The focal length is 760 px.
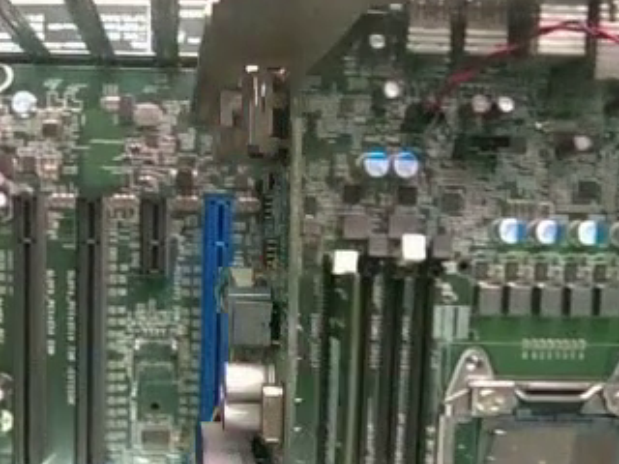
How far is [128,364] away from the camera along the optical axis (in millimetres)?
246

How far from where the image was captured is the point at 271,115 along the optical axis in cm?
13.1

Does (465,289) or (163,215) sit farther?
(465,289)

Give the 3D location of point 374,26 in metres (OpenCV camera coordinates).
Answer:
(0.019, -0.064, 0.250)

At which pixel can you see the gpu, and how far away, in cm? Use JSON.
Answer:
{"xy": [236, 459], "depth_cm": 13.7}

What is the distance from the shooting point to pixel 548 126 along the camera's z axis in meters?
0.27

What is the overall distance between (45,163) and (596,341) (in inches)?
7.67

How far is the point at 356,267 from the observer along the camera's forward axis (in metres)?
0.24

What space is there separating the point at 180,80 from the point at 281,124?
0.13m

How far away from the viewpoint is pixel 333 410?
25.6cm

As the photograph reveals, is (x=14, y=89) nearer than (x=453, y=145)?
Yes

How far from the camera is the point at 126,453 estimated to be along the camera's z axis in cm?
24.6

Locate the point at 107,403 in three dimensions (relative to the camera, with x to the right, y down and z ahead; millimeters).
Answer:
(-67, 57, 244)

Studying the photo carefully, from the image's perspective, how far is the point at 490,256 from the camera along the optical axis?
0.874ft

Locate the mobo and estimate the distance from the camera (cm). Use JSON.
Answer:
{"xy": [103, 343], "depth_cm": 24.2}

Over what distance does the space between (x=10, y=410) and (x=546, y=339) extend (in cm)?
18.2

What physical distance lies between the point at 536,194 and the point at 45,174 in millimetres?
163

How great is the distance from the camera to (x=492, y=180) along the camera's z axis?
26.6 centimetres

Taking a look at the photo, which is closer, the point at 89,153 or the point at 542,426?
the point at 89,153
